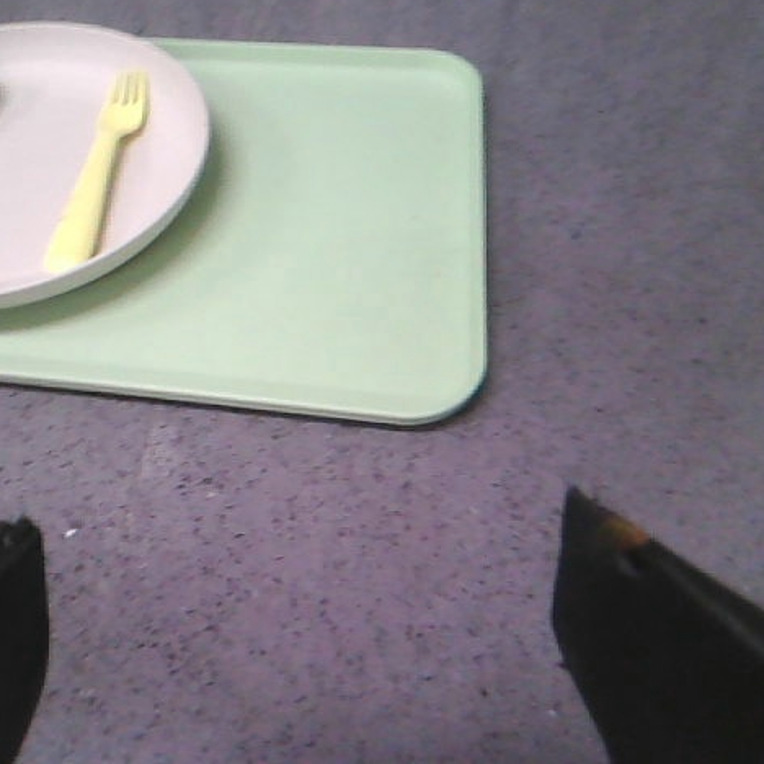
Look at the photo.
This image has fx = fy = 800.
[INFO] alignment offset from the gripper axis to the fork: Left: 9.4cm, then up: 3.5cm.
